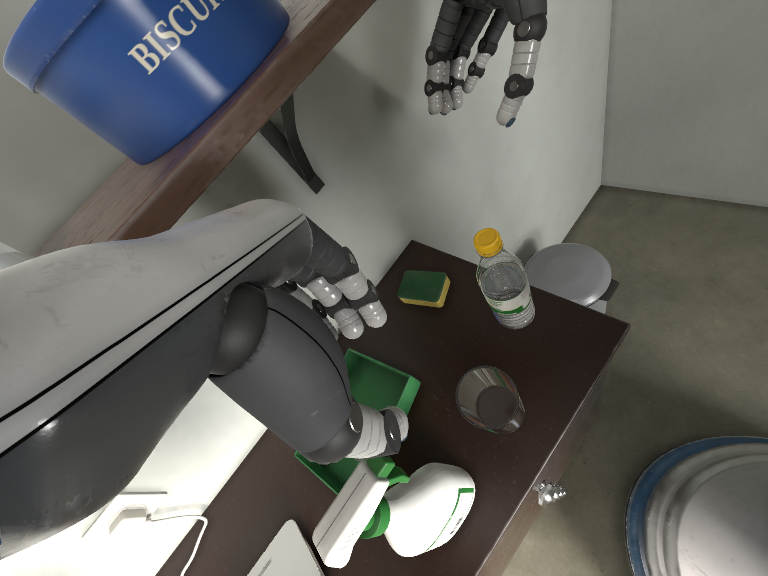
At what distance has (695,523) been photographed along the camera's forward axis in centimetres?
64.4

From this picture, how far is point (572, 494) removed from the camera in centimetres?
97.8

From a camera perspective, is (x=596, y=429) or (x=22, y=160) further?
(x=596, y=429)

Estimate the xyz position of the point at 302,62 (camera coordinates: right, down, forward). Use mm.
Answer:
(-61, -168, 225)

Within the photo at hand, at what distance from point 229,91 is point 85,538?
718mm

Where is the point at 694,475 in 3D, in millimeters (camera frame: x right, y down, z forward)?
(708, 427, 689)

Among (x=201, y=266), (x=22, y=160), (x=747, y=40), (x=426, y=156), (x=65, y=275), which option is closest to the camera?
(x=65, y=275)

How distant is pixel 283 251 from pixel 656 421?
1.316 m

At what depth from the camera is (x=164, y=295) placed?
76 mm

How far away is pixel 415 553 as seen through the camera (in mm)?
336

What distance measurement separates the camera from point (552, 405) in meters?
0.431

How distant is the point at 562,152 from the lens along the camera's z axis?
107.5 cm

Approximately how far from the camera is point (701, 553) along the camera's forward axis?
0.622 meters

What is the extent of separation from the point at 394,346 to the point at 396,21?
573mm

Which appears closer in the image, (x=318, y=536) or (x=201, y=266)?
(x=201, y=266)

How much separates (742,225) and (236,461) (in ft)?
5.894

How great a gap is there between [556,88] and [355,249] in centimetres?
80.7

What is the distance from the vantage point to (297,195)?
0.511 m

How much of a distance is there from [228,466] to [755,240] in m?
1.782

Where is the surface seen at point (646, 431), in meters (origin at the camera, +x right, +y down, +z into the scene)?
(0.839, 0.459, 0.966)

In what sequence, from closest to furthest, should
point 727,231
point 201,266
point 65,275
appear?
point 65,275 < point 201,266 < point 727,231

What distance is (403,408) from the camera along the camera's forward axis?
511 millimetres

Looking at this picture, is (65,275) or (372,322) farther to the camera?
(372,322)
